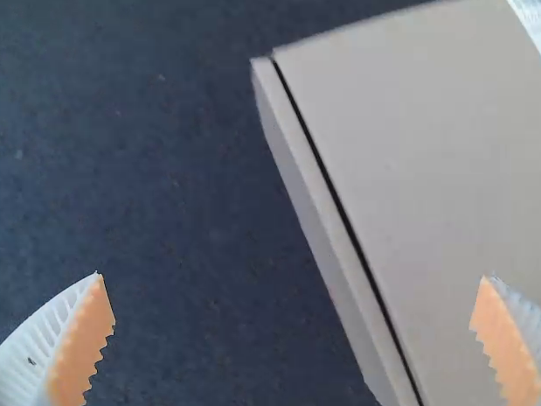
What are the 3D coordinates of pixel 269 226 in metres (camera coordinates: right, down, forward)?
(0.000, 0.011, 0.232)

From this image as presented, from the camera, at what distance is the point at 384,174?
13.8 cm

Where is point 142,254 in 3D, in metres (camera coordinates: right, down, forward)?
(-0.063, 0.025, 0.231)

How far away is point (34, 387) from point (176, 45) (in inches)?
7.90

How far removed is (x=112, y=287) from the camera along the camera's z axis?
0.751 feet

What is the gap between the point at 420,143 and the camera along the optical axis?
5.52 inches

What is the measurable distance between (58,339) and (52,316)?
1.0 centimetres

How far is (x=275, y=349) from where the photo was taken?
0.23 m

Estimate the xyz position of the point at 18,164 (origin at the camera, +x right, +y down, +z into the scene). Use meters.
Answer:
(-0.144, -0.022, 0.236)

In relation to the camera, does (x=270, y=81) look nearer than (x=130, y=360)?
Yes

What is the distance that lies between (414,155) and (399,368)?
66mm

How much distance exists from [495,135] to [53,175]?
21.3 centimetres

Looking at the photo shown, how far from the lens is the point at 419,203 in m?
0.14

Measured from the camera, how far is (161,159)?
235mm

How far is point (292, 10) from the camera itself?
0.24 metres

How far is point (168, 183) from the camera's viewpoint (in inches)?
9.22

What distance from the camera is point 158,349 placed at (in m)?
0.23

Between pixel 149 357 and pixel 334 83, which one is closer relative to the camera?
pixel 334 83

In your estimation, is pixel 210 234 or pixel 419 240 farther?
pixel 210 234

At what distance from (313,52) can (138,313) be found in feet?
0.50

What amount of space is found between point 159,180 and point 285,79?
11.1 cm
